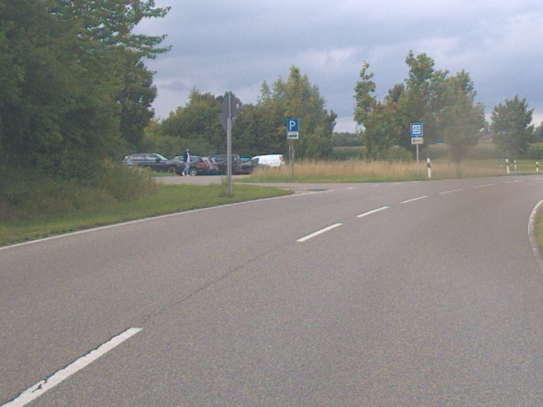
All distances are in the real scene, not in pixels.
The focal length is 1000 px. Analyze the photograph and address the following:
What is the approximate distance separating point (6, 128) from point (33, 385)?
68.3 ft

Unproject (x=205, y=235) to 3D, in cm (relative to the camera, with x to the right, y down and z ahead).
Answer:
(-111, 50, 1703)

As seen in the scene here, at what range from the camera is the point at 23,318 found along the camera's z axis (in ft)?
29.5

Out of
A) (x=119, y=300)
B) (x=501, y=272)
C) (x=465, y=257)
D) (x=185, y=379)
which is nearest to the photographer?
(x=185, y=379)

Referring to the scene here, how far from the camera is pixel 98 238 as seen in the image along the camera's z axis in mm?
16307

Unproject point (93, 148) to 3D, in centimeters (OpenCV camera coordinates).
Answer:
(-552, -166, 3165)

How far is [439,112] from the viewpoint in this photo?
71.0 metres

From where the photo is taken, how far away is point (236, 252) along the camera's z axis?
14.4m

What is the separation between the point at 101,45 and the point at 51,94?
160cm

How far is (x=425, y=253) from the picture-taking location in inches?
572

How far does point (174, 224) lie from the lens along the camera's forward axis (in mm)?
19235

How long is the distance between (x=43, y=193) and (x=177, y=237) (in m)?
10.1

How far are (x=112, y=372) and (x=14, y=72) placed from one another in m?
15.5

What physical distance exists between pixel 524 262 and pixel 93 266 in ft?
18.9

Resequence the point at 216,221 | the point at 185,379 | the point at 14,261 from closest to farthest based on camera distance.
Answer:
the point at 185,379
the point at 14,261
the point at 216,221

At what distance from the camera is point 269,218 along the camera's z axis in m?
21.1

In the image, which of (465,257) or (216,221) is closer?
(465,257)

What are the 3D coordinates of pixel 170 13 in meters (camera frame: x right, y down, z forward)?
(-2.63, -4.74, 26.35)

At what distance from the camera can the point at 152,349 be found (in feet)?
25.2

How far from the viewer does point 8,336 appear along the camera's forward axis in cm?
805

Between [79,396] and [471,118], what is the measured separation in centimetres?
6672

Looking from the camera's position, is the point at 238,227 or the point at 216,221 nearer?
the point at 238,227

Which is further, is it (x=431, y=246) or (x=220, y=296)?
(x=431, y=246)
